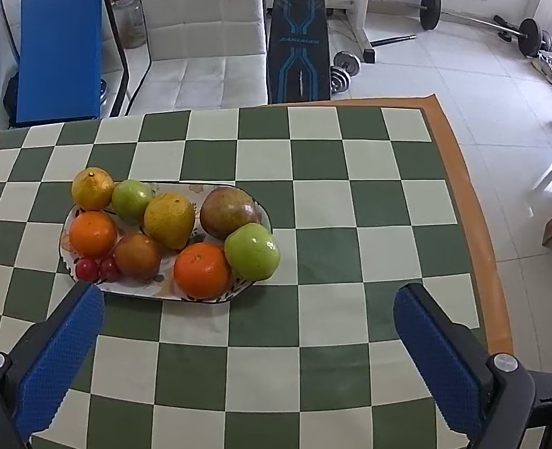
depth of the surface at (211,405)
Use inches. Estimated at 13.9 inches.
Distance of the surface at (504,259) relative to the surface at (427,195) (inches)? It comes to 40.7 inches.
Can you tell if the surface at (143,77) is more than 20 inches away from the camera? yes
